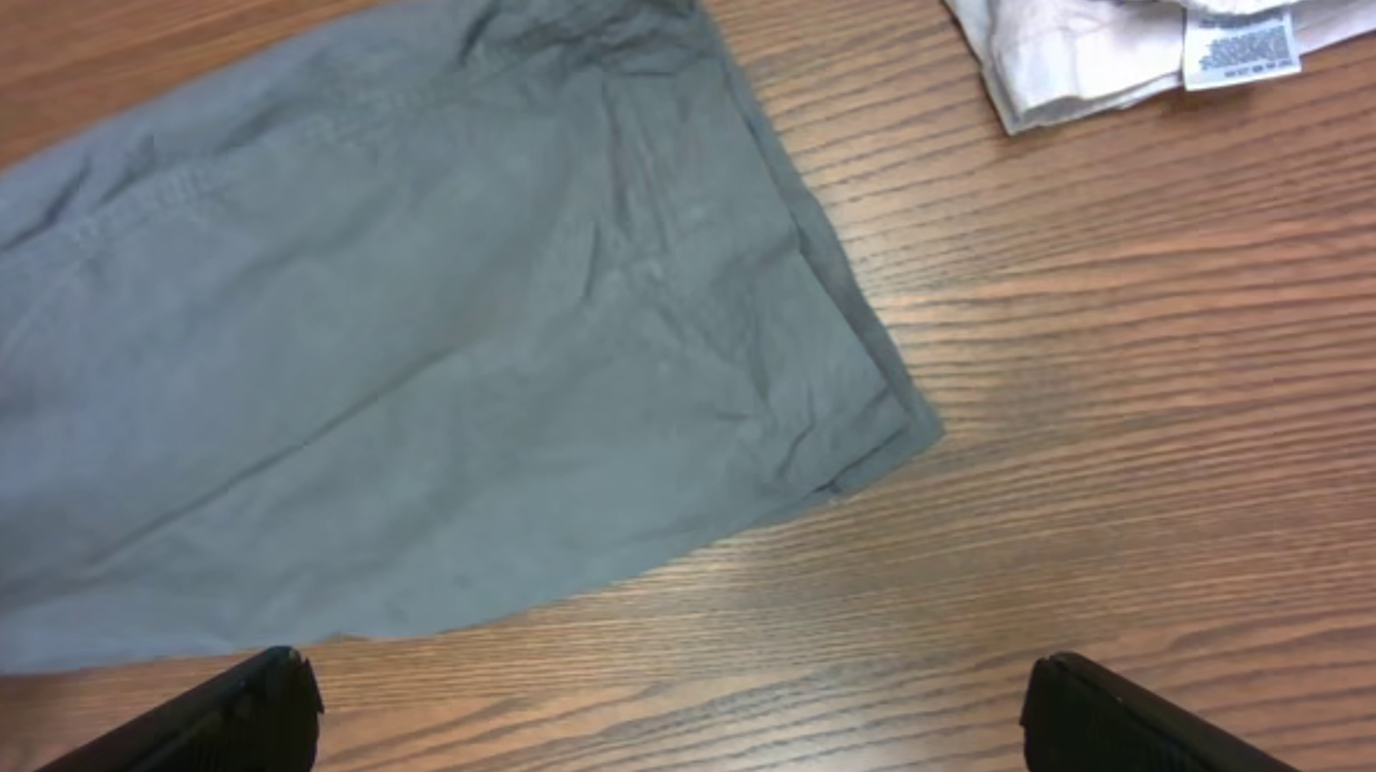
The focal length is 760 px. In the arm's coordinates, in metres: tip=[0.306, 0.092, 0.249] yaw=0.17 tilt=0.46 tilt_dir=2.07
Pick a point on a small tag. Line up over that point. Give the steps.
Small tag: at (1239, 45)
Where the gripper would land: (760, 494)
Error right in the image ≈ 0.185 m
Error up in the image ≈ 0.181 m
Image right, in the arm's axes = (cos(yaw), sin(yaw)) = (cos(0.17), sin(0.17)) = (0.986, 0.169)
Image up, in the arm's axes = (-sin(yaw), cos(yaw)) = (-0.169, 0.986)
Move = error right · image right + error up · image up = 0.185 · (0.986, 0.169) + 0.181 · (-0.169, 0.986) = (0.152, 0.210) m
New position = tip + move = (0.306, 0.092) + (0.152, 0.210) = (0.458, 0.302) m
Distance to move = √(0.152² + 0.210²) = 0.259 m
Lined up already (within 0.02 m)? 0.259 ≥ 0.02, so no
